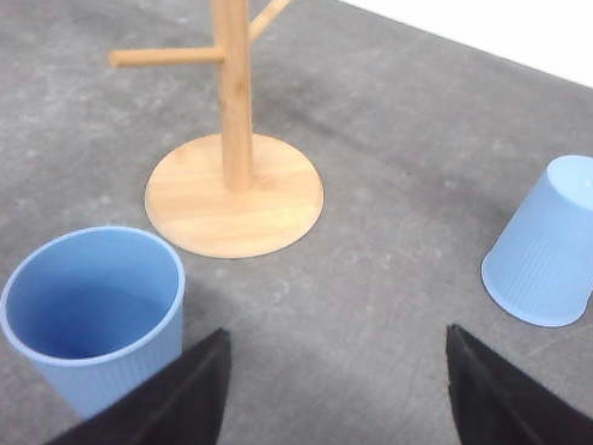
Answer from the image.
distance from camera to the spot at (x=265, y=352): 15 inches
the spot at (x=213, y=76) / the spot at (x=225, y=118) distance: 9 inches
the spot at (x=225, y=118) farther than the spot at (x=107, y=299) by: 3 inches
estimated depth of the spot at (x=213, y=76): 24 inches
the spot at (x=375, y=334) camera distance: 15 inches
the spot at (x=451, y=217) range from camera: 19 inches
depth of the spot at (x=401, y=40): 27 inches
